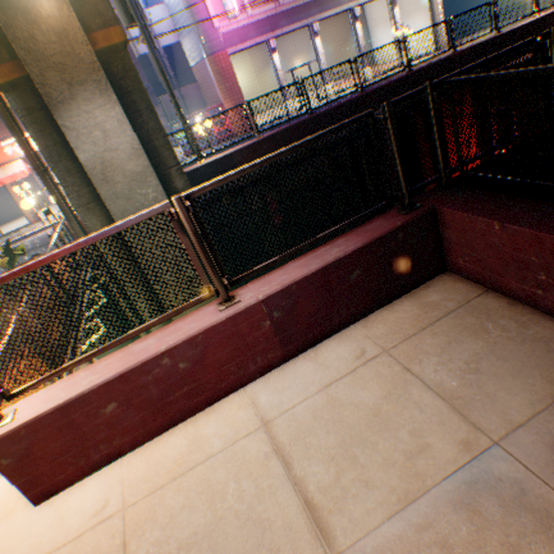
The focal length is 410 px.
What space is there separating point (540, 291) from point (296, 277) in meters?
2.48

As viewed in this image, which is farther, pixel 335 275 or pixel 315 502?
pixel 335 275

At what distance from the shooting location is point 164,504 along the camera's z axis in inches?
148

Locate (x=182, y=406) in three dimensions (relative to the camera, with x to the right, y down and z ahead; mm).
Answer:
(-1036, 1432, 4545)

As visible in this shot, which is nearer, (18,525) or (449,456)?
(449,456)

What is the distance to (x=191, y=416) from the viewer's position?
4.63m

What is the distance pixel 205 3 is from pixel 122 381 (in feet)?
76.6

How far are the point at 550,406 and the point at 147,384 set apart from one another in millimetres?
3715

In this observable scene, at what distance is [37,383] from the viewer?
4.32 meters

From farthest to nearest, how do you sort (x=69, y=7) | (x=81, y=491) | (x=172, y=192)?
(x=172, y=192), (x=69, y=7), (x=81, y=491)

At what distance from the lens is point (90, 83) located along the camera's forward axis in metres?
9.94

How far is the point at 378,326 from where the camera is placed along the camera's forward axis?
4819mm

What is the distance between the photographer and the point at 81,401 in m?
4.12

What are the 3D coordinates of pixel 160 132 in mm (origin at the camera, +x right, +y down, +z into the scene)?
(-3120, -3889, 11206)

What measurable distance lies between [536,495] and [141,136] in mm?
11173

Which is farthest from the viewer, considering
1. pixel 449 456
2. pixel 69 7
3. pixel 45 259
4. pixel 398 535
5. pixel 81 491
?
pixel 69 7

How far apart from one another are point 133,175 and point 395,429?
31.7ft

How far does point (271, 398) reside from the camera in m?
4.43

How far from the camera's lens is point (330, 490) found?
328 cm

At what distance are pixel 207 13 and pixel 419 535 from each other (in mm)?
25298

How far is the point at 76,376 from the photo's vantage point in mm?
4403

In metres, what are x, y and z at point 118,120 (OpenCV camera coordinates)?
(-3.93, -3.88, 10.39)

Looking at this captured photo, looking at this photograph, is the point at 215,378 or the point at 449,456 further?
the point at 215,378
